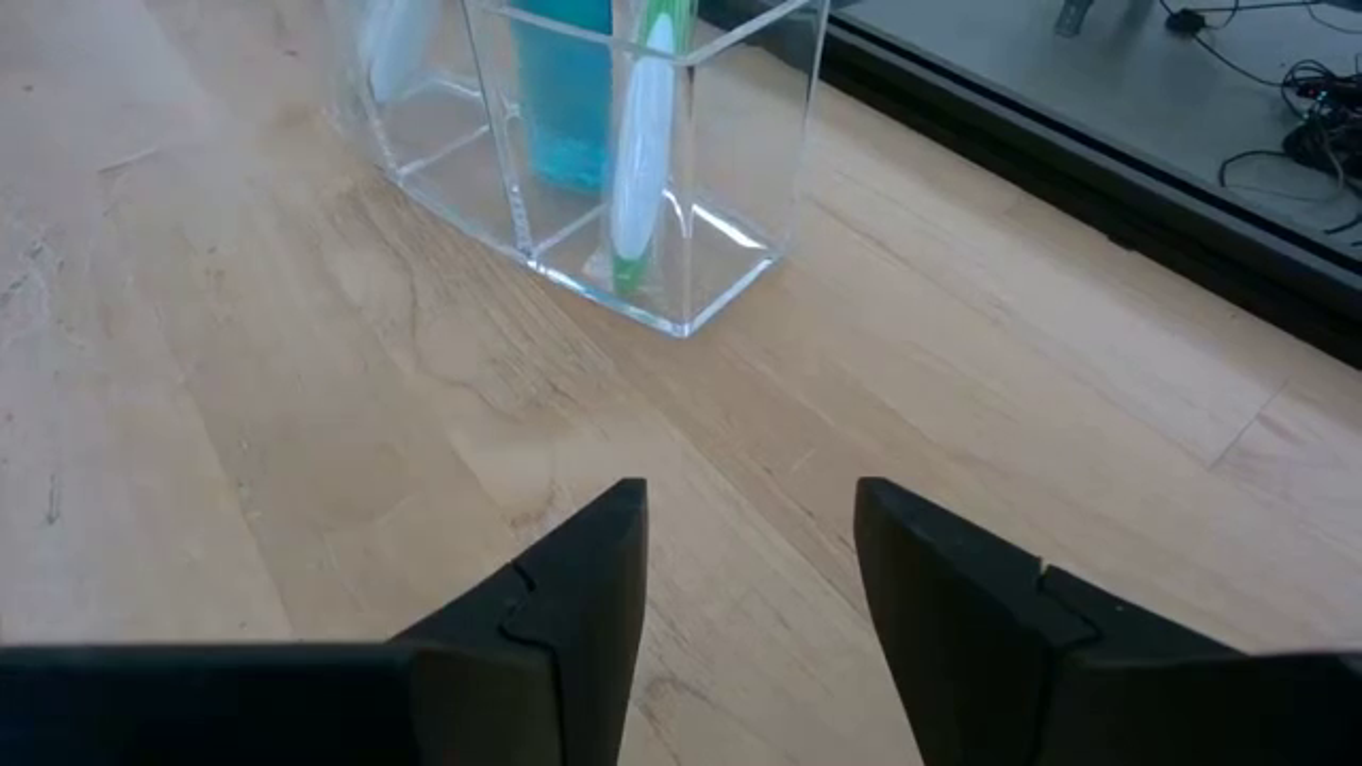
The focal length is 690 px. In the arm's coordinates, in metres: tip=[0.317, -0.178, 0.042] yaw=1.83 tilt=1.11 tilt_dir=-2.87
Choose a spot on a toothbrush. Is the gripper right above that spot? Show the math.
Toothbrush: at (654, 73)
Going straight down, the gripper lands at: (740, 629)
Gap right in the picture ~ -0.017 m
Gap up in the picture ~ 0.115 m
Picture right, in the arm's axes = (cos(yaw), sin(yaw)) = (cos(1.83), sin(1.83)) = (-0.256, 0.967)
Picture up, in the arm's axes = (-sin(yaw), cos(yaw)) = (-0.967, -0.256)
Move = gap right * picture right + gap up * picture up = -0.017 * (-0.256, 0.967) + 0.115 * (-0.967, -0.256) = (-0.107, -0.046) m
Target = tip + move = (0.317, -0.178) + (-0.107, -0.046) = (0.210, -0.224) m
Distance to move = sqrt((-0.107)**2 + (-0.046)**2) = 0.116 m
Lined up (within 0.02 m)? 0.116 >= 0.02, so no
